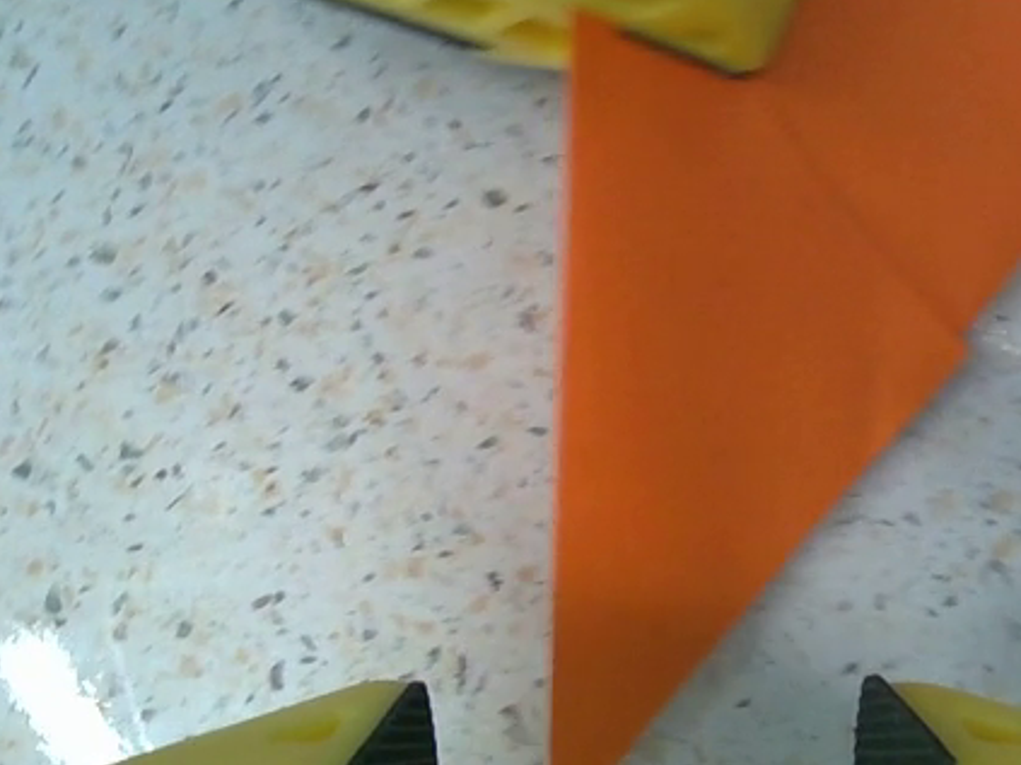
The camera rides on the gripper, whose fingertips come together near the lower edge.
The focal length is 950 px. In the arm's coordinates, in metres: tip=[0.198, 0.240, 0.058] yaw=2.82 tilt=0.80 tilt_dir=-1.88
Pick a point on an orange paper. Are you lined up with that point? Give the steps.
Orange paper: pixel (788, 235)
Going straight down, the gripper lands at: (651, 726)
Error right in the picture ~ 0.021 m
Error up in the picture ~ 0.066 m
Picture right, in the arm's axes = (cos(yaw), sin(yaw)) = (cos(2.82), sin(2.82)) = (-0.949, 0.316)
Picture up, in the arm's axes = (-sin(yaw), cos(yaw)) = (-0.316, -0.949)
Move = error right * picture right + error up * picture up = 0.021 * (-0.949, 0.316) + 0.066 * (-0.316, -0.949) = (-0.041, -0.056) m
Target = tip + move = (0.198, 0.240) + (-0.041, -0.056) = (0.157, 0.184) m
Length of the move = sqrt((-0.041)**2 + (-0.056)**2) = 0.069 m
Lined up (within 0.02 m)? 0.069 >= 0.02, so no
